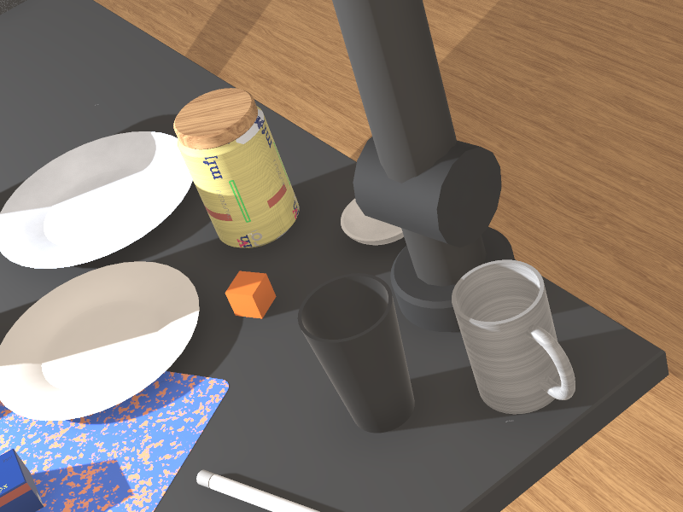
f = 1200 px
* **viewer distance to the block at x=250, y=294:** 104.4 centimetres.
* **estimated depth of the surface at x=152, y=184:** 126.8 centimetres.
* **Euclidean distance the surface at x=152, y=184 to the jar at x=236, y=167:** 21.9 centimetres.
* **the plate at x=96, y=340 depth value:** 109.5 centimetres.
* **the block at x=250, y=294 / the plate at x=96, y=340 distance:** 16.0 centimetres.
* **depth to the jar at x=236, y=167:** 107.6 centimetres.
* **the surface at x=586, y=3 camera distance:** 294.2 centimetres.
